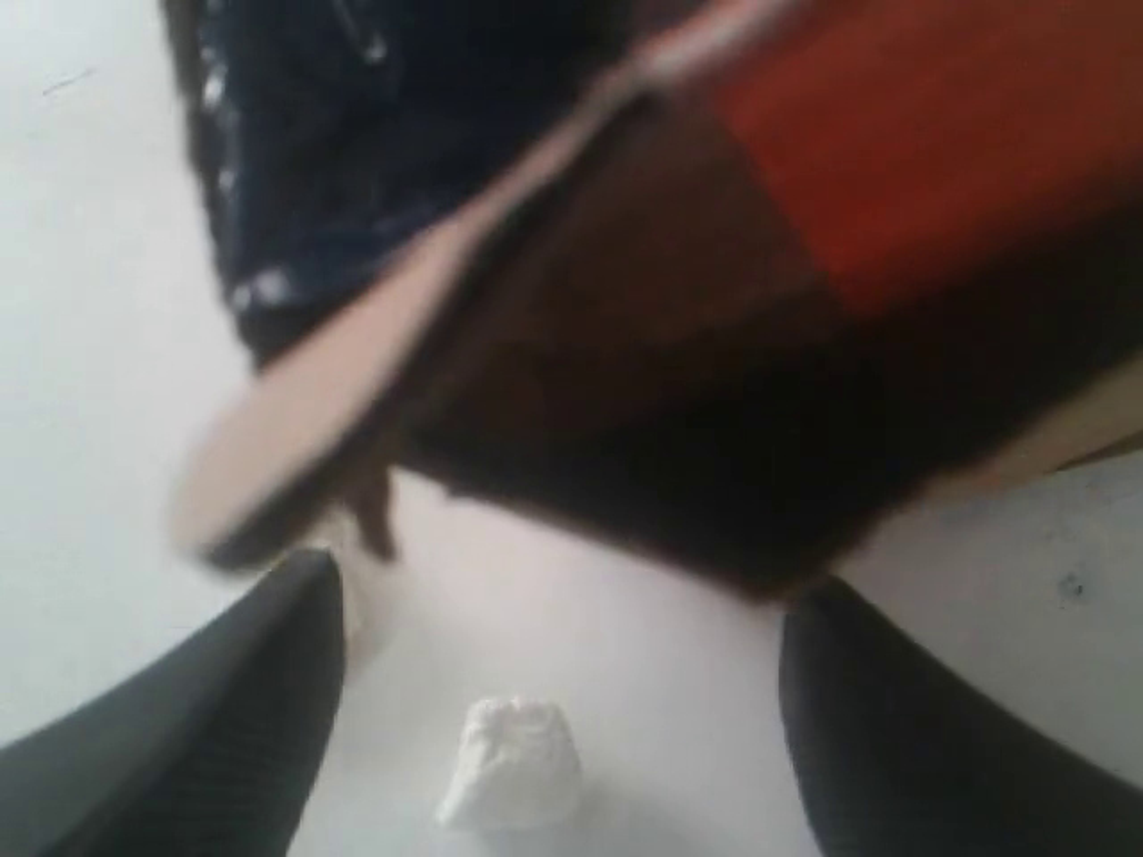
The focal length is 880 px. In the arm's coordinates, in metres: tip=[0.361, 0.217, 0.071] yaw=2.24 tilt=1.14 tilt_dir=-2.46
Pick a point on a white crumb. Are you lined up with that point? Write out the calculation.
White crumb: at (509, 766)
Spot straight below the gripper: (561, 748)
Offset right in the picture ≈ -0.008 m
Offset up in the picture ≈ -0.004 m
Picture right, in the arm's axes = (cos(yaw), sin(yaw)) = (cos(2.24), sin(2.24)) = (-0.620, 0.784)
Picture up, in the arm's axes = (-sin(yaw), cos(yaw)) = (-0.784, -0.620)
Move = offset right · picture right + offset up · picture up = -0.008 · (-0.620, 0.784) + (-0.004) · (-0.784, -0.620) = (0.008, -0.004) m
Goal = tip + move = (0.361, 0.217) + (0.008, -0.004) = (0.369, 0.213) m
Distance to move = √(0.008² + (-0.004)²) = 0.009 m
Lined up (within 0.02 m)? 0.009 < 0.02, so yes
